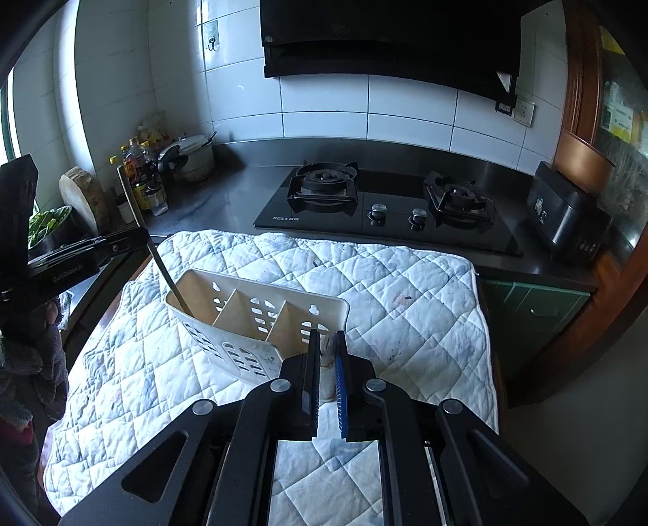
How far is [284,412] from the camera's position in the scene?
0.069m

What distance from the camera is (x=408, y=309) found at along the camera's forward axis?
1.304 ft

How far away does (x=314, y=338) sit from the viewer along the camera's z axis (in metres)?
0.114

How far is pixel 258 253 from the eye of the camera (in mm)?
508

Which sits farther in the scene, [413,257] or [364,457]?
[413,257]

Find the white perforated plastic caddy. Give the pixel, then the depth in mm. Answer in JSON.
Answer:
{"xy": [227, 344], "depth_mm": 232}

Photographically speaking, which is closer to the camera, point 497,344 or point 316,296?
point 316,296

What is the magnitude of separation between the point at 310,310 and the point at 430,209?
58.7 cm

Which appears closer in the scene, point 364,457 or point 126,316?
point 364,457

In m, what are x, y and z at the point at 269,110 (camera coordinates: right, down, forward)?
(-0.208, -0.651, 0.809)

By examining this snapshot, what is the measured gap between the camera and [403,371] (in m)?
0.320

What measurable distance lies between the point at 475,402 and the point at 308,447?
233 millimetres

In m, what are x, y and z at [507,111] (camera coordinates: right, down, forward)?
(0.705, -0.628, 0.592)

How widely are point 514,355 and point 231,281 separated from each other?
0.995 meters

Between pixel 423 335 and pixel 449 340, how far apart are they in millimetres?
45

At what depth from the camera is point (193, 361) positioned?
1.096 ft

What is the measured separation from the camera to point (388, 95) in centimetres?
70.0

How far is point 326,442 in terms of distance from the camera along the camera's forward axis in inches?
10.04
